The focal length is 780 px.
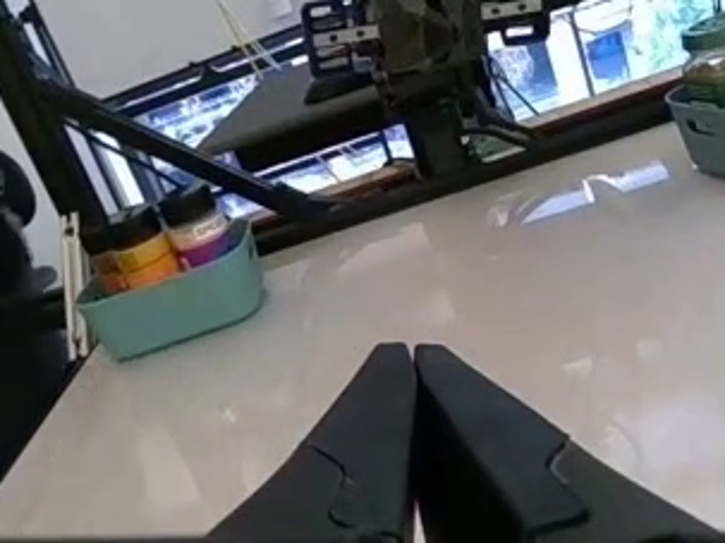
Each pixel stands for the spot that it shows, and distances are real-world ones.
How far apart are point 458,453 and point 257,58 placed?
3490 millimetres

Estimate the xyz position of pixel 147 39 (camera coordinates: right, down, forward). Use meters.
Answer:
(-0.955, -1.029, 3.376)

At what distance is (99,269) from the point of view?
655mm

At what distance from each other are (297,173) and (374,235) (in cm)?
44.4

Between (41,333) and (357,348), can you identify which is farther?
(41,333)

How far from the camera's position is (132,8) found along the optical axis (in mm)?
3324

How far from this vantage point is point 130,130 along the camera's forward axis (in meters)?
0.75

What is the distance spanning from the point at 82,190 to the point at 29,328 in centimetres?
17.6

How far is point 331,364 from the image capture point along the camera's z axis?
525 millimetres

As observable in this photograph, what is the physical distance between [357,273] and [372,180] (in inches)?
7.60

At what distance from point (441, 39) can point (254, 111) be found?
796 millimetres

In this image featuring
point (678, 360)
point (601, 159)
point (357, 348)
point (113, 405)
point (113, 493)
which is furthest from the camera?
point (601, 159)

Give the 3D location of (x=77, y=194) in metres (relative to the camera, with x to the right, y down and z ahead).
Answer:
(-0.285, -0.077, 0.767)

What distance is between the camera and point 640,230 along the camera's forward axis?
0.55 m

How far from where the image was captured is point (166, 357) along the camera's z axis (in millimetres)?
635

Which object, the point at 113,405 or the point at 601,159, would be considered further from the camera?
the point at 601,159

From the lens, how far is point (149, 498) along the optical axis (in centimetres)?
45.2

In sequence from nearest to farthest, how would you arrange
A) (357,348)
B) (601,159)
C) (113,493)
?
(113,493) < (357,348) < (601,159)

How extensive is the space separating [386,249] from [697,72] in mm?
282

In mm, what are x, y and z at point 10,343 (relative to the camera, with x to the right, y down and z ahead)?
(-406, 82, 886)

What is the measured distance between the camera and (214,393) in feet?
1.78

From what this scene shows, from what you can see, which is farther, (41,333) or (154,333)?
(41,333)

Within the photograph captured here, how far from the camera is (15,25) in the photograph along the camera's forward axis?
714mm
